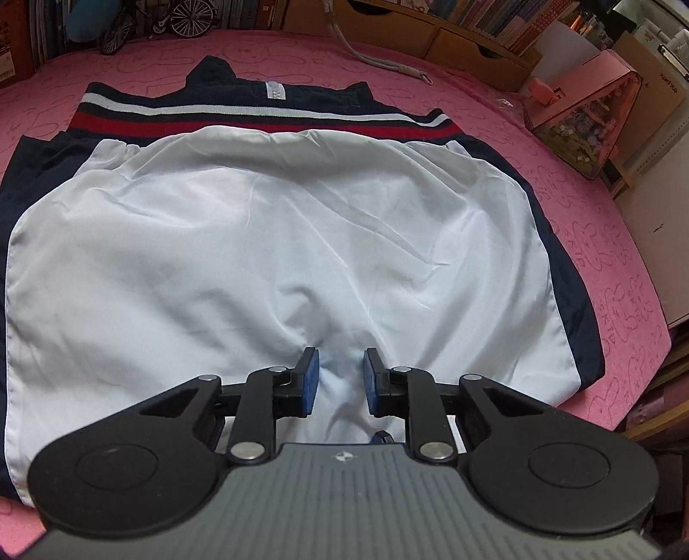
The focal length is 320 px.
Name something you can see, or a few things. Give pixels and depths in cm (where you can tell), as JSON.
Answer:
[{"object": "grey cable", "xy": [374, 60]}, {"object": "pink mat", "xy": [603, 258], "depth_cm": 34.8}, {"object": "pink triangular toy house", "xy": [581, 116], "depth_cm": 37.7}, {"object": "white-lined jacket", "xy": [280, 237], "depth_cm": 16.5}, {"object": "model bicycle", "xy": [163, 21]}]

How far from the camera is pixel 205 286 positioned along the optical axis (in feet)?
0.460

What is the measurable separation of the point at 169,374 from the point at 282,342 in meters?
0.055

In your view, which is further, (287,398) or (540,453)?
(287,398)

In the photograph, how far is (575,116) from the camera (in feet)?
1.257

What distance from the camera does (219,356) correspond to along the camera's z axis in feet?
0.446

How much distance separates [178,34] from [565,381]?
0.552m

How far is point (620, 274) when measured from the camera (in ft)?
1.159

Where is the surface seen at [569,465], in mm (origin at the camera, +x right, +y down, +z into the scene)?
(47, 39, 46)

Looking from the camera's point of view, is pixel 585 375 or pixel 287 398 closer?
pixel 287 398

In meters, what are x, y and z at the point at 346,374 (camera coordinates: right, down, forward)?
(0.001, 0.046, 0.150)

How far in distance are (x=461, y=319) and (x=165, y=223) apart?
170mm

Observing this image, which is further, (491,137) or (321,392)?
(491,137)

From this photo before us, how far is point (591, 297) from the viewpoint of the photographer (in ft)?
0.954

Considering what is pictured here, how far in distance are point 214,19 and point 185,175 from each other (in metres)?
0.333

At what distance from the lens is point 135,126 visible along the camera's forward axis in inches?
6.60

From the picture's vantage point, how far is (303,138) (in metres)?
0.185

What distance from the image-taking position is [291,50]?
327mm
